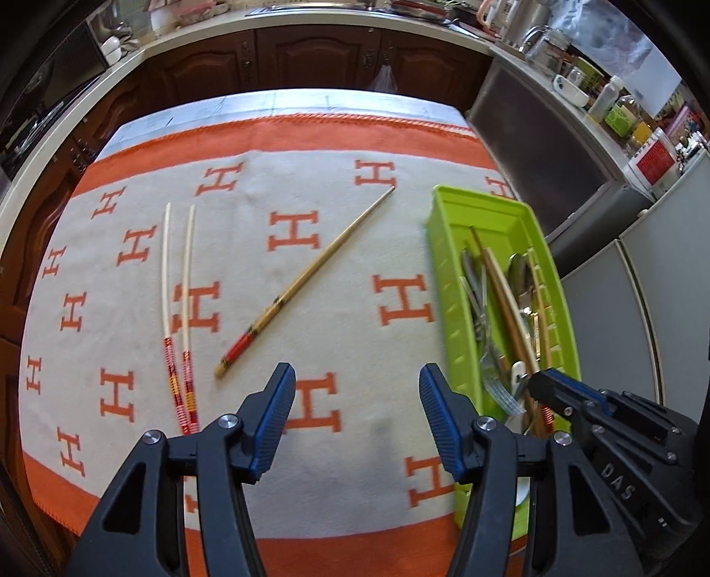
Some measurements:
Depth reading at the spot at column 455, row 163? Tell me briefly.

12.3 in, roughly.

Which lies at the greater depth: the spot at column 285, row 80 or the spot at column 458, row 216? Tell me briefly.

Probably the spot at column 285, row 80.

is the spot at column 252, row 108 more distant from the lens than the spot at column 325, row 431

Yes

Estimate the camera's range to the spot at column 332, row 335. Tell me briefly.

About 8.1 in.

